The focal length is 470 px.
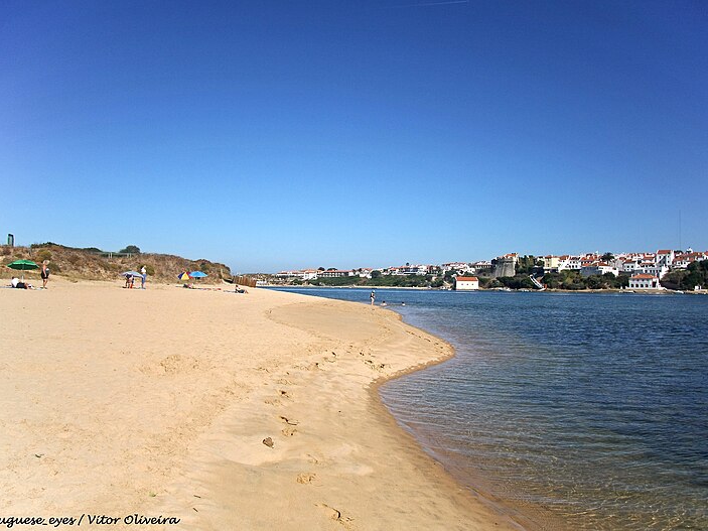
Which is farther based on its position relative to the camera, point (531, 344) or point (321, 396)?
point (531, 344)

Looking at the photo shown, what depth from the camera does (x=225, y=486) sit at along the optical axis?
4.44 m

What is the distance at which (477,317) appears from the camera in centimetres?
3703

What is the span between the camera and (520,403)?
968 centimetres

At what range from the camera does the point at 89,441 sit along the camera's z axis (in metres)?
4.70

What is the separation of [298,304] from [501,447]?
27222 mm

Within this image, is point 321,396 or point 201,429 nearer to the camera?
point 201,429

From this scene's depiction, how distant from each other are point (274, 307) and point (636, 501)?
23.4m

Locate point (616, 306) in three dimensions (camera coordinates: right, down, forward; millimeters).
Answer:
(35127, 5558, 61717)

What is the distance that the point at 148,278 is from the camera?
2149 inches

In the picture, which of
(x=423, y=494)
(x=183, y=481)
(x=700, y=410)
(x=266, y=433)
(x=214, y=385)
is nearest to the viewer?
(x=183, y=481)

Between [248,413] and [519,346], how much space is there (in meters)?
15.4

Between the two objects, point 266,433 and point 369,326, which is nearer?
point 266,433

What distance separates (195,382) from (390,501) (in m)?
4.18

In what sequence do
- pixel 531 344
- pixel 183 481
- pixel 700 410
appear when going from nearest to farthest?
pixel 183 481 → pixel 700 410 → pixel 531 344

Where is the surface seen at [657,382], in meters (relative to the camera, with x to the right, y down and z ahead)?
(8.17, 3.16, 12.42)

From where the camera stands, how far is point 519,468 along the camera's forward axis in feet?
20.6

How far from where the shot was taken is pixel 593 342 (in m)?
22.0

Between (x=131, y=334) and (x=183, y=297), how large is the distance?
17.6 metres

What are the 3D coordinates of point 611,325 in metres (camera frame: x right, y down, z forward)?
(17.76, 4.18, 31.82)

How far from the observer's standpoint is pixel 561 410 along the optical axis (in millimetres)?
9184

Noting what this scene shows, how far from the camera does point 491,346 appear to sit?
63.6ft

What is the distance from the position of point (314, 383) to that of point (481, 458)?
405cm
